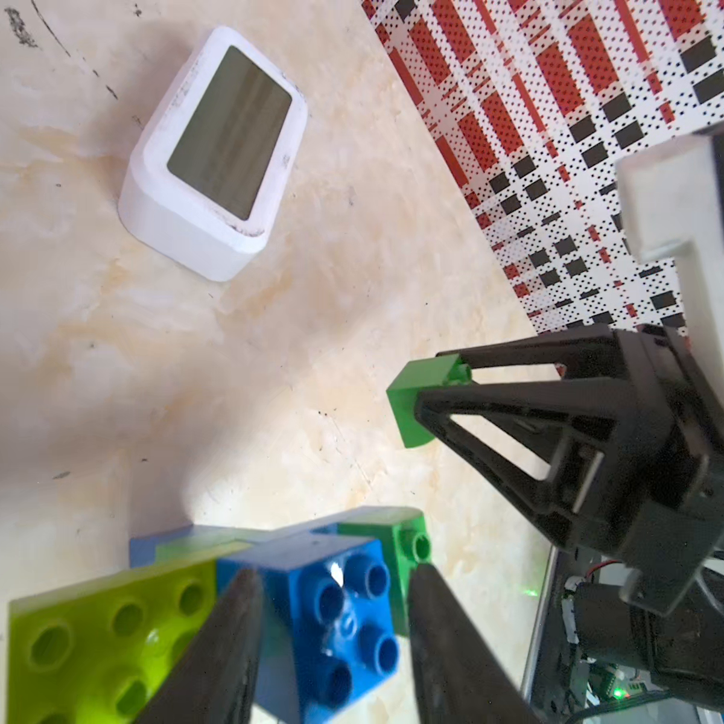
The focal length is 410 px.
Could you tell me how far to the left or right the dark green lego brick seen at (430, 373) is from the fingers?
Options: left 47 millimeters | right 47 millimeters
right 47 millimeters
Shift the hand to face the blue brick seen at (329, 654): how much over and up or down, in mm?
Left 1 millimeter, down 11 millimeters
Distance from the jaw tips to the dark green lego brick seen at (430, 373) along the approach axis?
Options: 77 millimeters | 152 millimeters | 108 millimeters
108 millimeters
